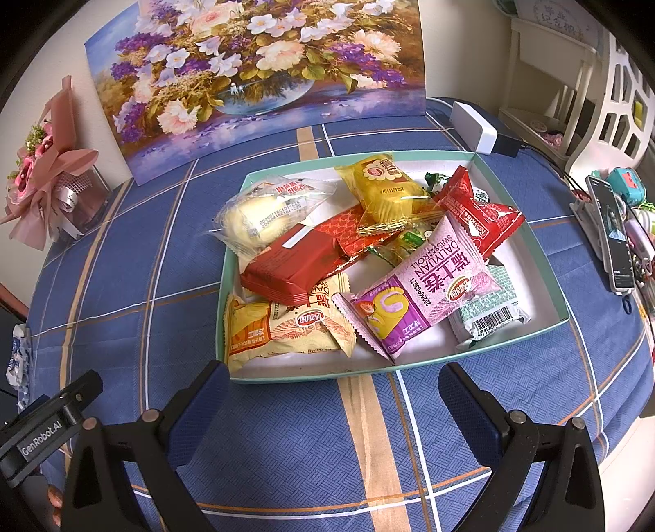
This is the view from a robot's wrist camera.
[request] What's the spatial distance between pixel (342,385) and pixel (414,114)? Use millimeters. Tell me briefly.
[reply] Pixel (342,385) and pixel (414,114) are 457mm apart.
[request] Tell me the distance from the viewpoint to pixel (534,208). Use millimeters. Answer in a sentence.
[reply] The distance between the camera and pixel (534,208) comes out to 239mm.
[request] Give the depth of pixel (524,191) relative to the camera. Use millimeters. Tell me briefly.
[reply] The camera sees pixel (524,191) at a depth of 255mm.
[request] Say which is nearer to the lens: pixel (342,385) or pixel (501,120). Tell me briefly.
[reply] Depth-wise, of pixel (342,385) and pixel (501,120), the nearer is pixel (342,385).
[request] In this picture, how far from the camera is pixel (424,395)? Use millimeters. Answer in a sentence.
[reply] The distance between the camera and pixel (424,395) comes out to 166mm.
